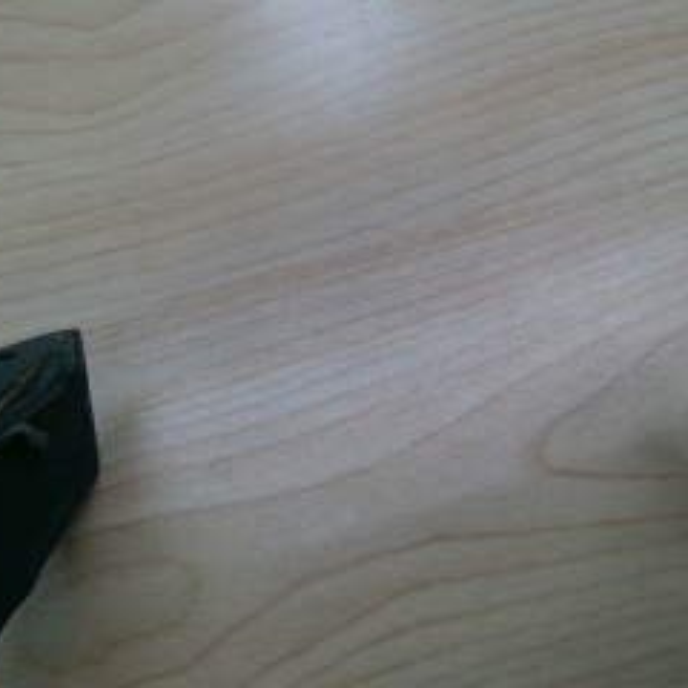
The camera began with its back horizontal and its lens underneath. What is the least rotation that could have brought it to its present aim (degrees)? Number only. 24
